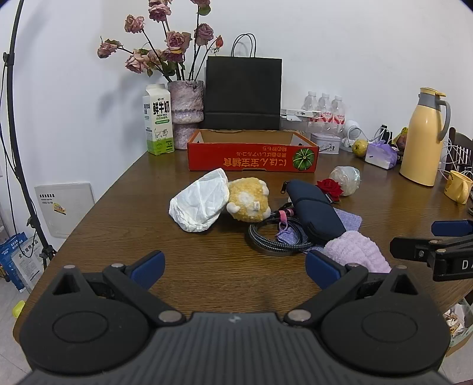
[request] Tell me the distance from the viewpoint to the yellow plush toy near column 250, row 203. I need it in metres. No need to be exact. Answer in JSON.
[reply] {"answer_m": 0.27}
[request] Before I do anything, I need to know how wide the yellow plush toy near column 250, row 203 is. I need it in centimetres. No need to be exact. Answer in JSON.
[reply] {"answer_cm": 5}
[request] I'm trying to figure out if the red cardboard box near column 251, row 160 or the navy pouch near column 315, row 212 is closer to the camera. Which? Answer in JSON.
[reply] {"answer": "navy pouch"}
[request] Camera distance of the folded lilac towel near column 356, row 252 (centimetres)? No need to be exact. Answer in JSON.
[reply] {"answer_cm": 20}
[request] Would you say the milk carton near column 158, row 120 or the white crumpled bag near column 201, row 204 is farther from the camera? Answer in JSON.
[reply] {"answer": "milk carton"}
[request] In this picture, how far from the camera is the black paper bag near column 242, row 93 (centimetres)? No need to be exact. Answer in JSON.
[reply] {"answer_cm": 67}
